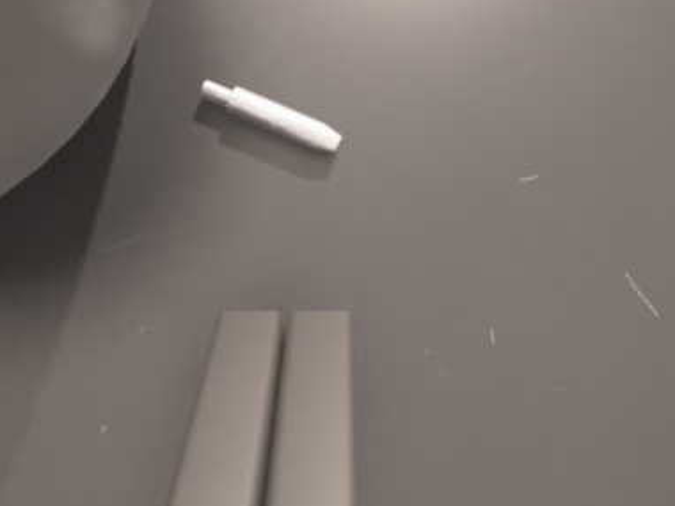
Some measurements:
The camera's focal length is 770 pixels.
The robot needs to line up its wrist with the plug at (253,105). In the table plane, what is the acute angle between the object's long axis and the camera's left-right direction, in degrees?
23
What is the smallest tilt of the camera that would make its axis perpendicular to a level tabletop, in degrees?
8
